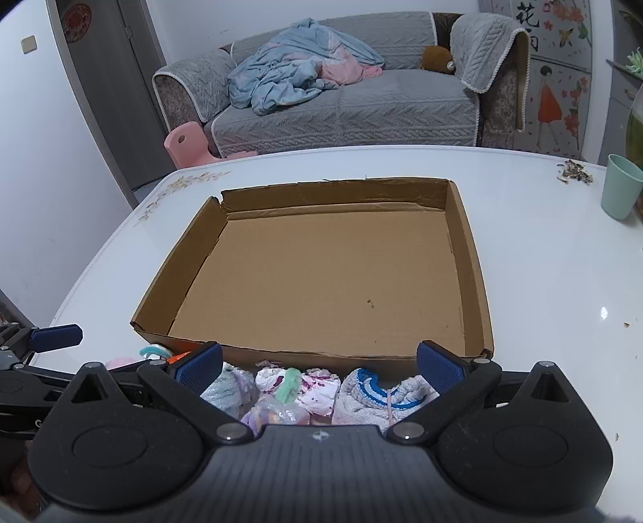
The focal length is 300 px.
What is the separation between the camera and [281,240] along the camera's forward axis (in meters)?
0.367

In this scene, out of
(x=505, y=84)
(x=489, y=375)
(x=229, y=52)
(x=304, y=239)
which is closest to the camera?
(x=489, y=375)

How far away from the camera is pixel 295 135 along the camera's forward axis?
3.766 ft

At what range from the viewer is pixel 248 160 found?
1.896 feet

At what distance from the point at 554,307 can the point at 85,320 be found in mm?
611

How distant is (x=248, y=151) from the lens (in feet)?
4.035

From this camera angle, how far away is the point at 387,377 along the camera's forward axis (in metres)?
0.199

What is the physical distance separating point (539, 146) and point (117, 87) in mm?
2607

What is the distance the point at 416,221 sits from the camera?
342 millimetres

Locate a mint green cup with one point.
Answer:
[621,187]

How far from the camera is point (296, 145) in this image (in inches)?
46.38

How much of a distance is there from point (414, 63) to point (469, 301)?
1.560 m

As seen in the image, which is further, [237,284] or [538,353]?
[237,284]

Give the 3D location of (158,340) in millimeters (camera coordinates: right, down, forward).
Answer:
(-151, 60, 249)

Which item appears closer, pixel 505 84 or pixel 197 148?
pixel 505 84

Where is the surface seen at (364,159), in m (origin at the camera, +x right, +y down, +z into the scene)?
(0.078, -0.200, 0.479)

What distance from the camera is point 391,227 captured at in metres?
0.342
